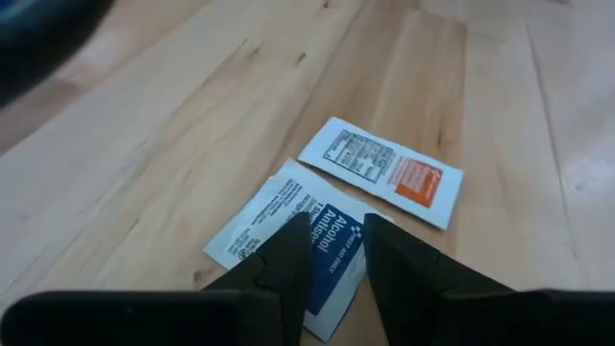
<question>If the robot must leave behind whichever item appears nearer the bottom of the photo, which of the alcohol packet at <330, 252> or the orange-marked packet at <381, 172> does it take?</question>
<answer>the orange-marked packet</answer>
<question>Plotting raw top-origin pixel (x, y) centers on a standard y-up chart, which point sits nearer the chart's top, the alcohol packet at <330, 252> or the orange-marked packet at <381, 172>?</question>
<answer>the alcohol packet</answer>
